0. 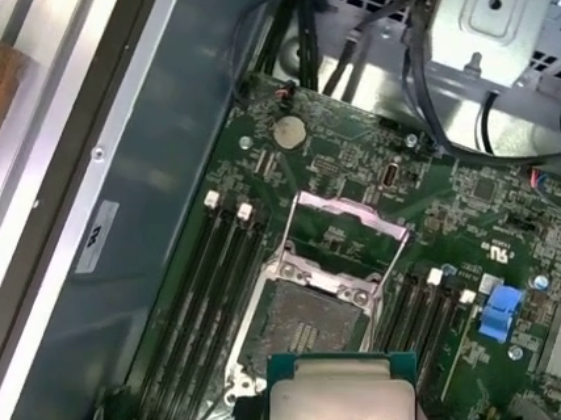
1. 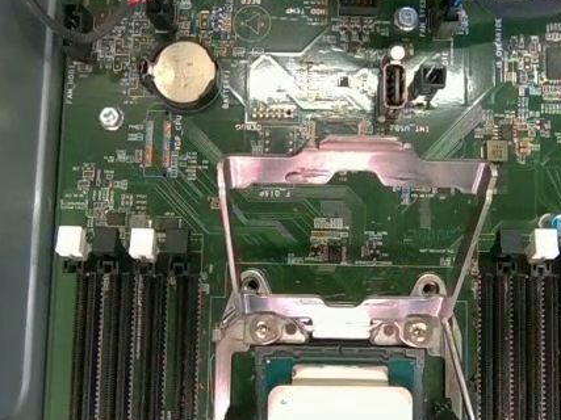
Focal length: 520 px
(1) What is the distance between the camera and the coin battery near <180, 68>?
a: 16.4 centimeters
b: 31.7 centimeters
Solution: a
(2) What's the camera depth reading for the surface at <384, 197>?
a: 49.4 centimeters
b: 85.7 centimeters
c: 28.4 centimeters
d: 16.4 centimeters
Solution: d
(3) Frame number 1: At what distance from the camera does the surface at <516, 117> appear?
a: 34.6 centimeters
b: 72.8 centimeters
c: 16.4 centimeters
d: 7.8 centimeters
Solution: c
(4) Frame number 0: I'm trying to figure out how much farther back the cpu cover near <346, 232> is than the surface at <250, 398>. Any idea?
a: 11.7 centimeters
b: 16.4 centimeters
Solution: b
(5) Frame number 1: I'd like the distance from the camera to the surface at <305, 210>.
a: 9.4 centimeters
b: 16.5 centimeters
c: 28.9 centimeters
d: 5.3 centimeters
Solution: b
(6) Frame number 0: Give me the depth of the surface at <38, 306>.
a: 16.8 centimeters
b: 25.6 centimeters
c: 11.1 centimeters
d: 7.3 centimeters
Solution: a
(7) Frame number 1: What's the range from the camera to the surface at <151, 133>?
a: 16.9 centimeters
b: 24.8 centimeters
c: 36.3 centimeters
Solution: a
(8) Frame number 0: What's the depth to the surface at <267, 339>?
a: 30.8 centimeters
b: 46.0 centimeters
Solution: a
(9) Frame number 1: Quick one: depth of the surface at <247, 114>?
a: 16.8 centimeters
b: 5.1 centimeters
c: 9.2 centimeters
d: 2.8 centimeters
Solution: a
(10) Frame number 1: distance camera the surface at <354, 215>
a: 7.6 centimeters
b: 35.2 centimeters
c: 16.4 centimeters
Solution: c
